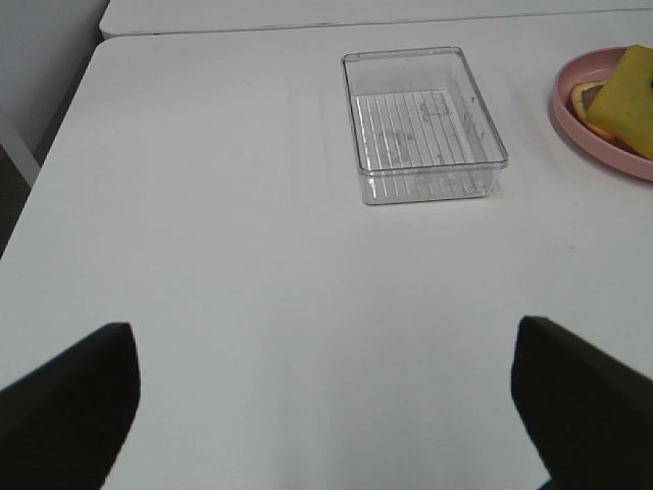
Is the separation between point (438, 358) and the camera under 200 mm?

nope

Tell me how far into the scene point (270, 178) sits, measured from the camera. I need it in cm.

50.9 cm

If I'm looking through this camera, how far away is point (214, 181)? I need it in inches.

20.0 in

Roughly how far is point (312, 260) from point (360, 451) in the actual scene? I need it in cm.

16.1 cm

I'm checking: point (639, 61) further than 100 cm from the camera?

nope

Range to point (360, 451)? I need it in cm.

33.5 cm

